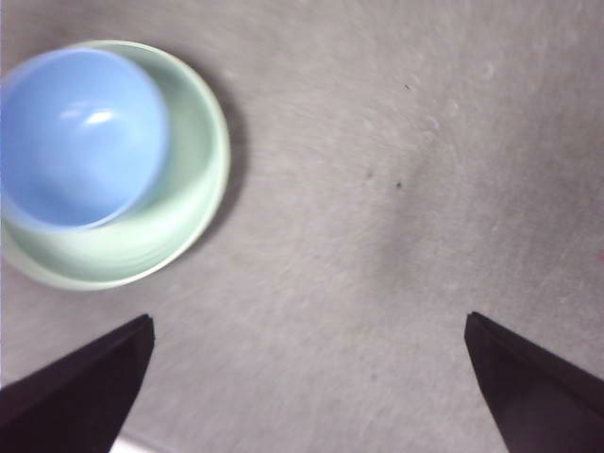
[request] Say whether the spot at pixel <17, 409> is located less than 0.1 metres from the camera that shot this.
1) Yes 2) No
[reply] 1)
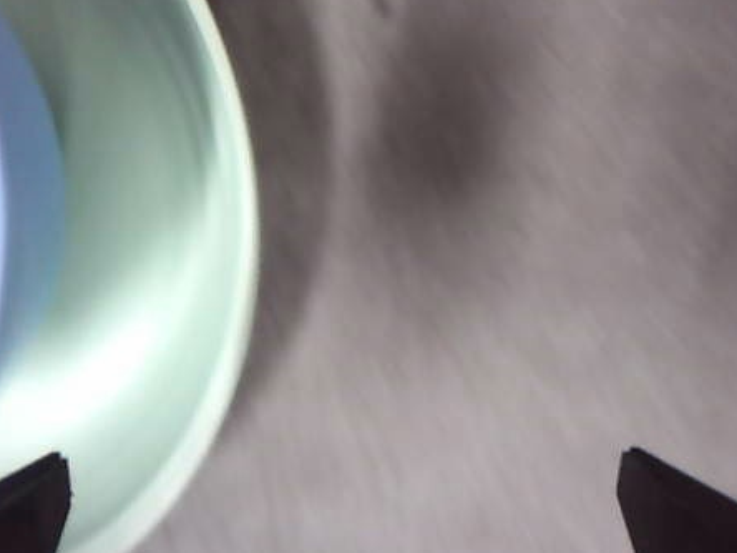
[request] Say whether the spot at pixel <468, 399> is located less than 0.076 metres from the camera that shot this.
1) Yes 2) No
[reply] 2)
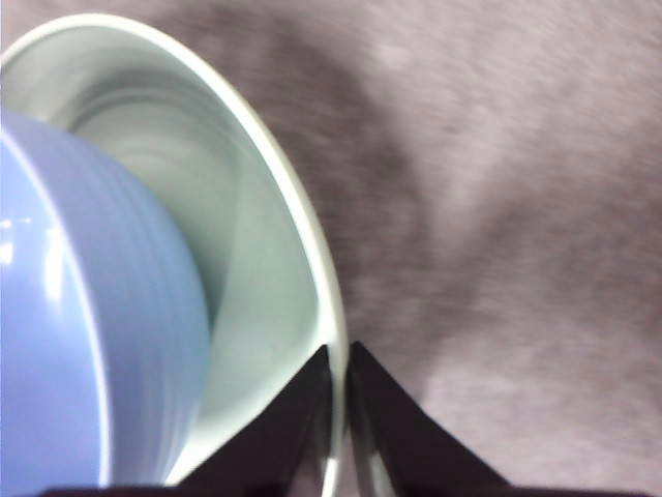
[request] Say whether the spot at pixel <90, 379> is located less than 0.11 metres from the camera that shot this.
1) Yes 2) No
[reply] 2)
